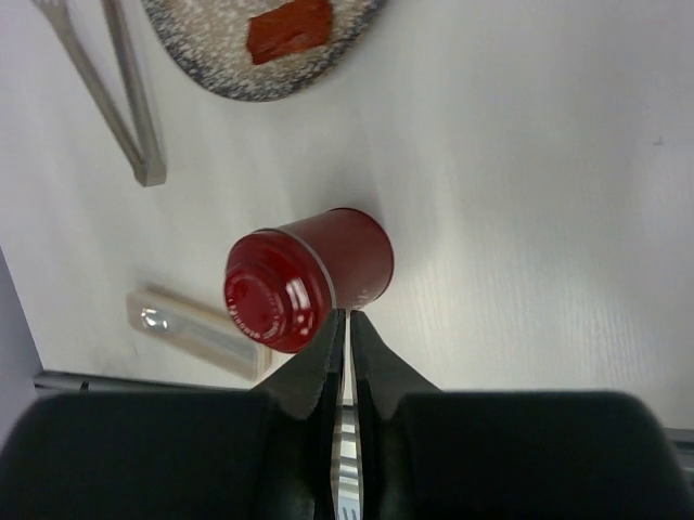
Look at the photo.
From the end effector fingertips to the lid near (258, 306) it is 5.0 inches.
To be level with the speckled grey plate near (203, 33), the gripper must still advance 12.2 inches.
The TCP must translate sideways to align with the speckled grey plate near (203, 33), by 5.0 inches to the left.
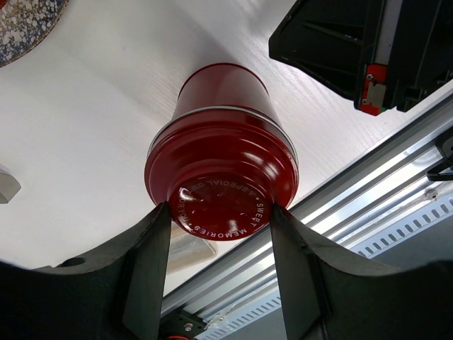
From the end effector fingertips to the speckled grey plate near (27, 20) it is 7.9 inches.
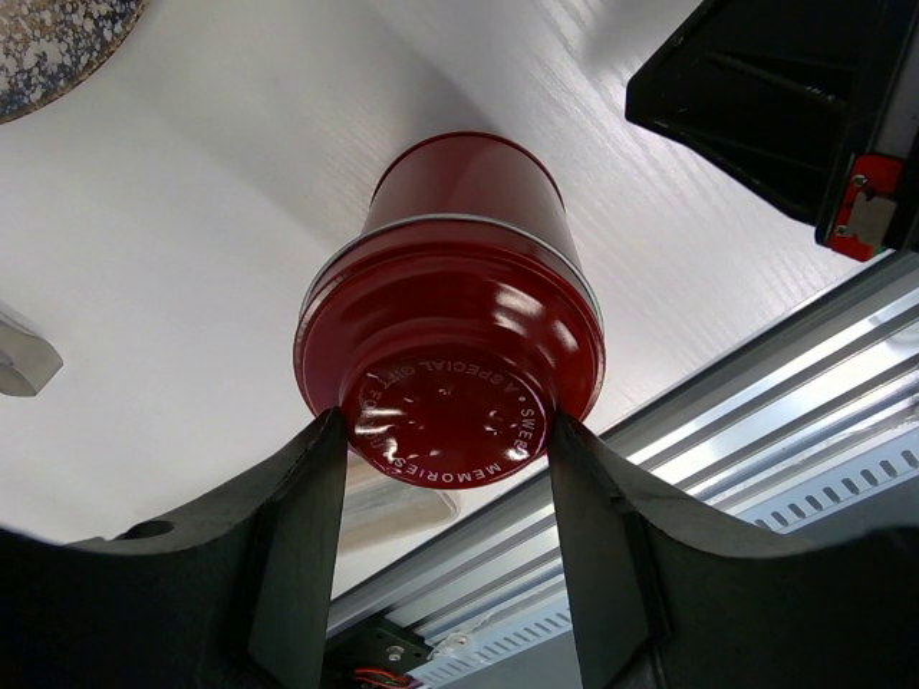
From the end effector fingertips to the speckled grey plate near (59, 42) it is 7.6 inches.
